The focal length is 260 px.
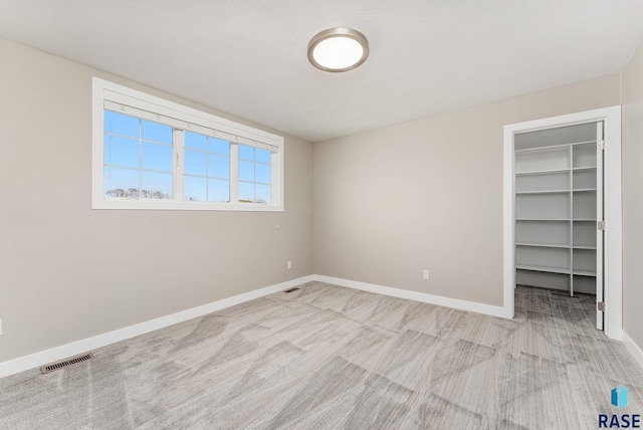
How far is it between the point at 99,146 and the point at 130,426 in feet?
7.43

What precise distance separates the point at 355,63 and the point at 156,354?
9.67ft

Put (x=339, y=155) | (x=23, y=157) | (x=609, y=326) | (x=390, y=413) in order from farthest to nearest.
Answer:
(x=339, y=155) > (x=609, y=326) > (x=23, y=157) > (x=390, y=413)

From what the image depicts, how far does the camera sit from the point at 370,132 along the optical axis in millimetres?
4121

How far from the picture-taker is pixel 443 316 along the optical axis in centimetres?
307

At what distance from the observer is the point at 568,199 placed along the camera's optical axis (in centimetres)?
409

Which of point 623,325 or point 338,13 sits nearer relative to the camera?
point 338,13

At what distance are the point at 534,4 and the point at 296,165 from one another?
3.37m

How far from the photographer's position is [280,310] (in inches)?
129

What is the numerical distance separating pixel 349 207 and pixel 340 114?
1536 mm

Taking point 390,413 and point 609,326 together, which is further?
point 609,326

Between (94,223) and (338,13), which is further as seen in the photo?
(94,223)

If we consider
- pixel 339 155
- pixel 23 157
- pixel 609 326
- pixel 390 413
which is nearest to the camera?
pixel 390 413

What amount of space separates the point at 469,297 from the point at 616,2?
2.86m

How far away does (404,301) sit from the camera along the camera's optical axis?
3.62m

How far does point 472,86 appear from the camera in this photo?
2715 millimetres

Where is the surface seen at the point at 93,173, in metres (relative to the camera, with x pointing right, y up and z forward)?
(-2.06, 0.38, 2.38)

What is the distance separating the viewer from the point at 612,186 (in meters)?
2.46

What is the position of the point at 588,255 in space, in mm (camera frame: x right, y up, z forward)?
(3986, -608, 3914)

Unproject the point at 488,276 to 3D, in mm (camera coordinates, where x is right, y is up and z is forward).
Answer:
(1997, -738, 3127)

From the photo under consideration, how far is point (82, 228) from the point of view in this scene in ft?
7.62

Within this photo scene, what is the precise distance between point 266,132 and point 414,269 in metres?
2.94

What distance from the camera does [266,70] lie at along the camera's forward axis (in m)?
2.42
